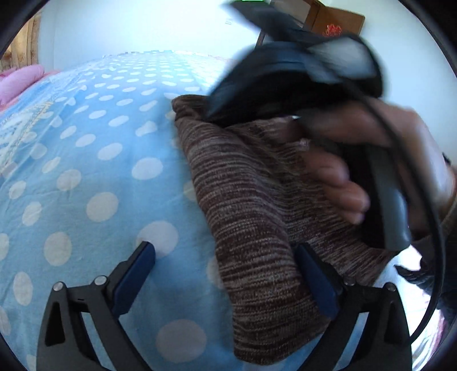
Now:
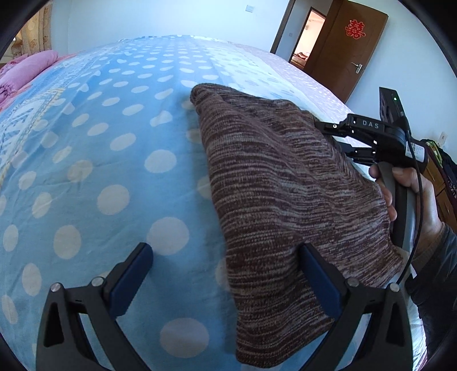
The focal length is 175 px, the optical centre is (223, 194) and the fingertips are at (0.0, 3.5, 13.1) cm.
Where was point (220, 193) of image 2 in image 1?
[202, 192]
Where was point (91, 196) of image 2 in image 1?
[80, 203]
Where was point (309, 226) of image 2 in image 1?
[292, 223]
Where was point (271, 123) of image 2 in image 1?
[249, 128]
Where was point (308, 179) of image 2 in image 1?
[286, 178]
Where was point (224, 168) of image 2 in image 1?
[204, 169]
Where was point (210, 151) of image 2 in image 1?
[191, 157]
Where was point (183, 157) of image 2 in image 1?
[169, 164]
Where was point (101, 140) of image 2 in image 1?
[89, 151]
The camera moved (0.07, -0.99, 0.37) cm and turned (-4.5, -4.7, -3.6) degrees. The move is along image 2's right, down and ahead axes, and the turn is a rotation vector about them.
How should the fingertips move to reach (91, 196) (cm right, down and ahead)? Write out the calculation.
Match in image 1: (80, 203)
Lens distortion: large, but it mostly cancels out here
Corrected for the turn = (80, 203) rotated by (4.5, 4.7, 3.6) degrees = (103, 181)
Disparity in y = 181 − 196 = -15 px
Pixels from centre = 181 − 194 = -13 px
Depth = (focal length × move down − pixels from centre × move ahead) ÷ disparity = (175 × (-0.99) − (-13) × 0.37) ÷ (-15) = (-173.25 − (-4.81)) ÷ (-15) = -168.44 ÷ (-15) = 11.2 cm
Right of the camera ≈ -10.7 cm
Down from the camera ≈ 0.1 cm
Offset = (right, down, depth) − fingertips = (-10.7, 0.1, 11.2) − (0.0, 3.5, 13.1) = (-10.7, -3.4, -1.9) cm
Would the fingertips close on that exact spot? no
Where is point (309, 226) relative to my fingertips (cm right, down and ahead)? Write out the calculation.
Match in image 1: (292, 223)
Lens distortion: too large to triangulate
Depth ≈ 13.3 cm
Right of the camera ≈ 7.2 cm
Down from the camera ≈ 2.7 cm
Offset = (right, down, depth) − fingertips = (7.2, 2.7, 13.3) − (0.0, 3.5, 13.1) = (7.2, -0.8, 0.2) cm
Would the fingertips close on that exact spot? no
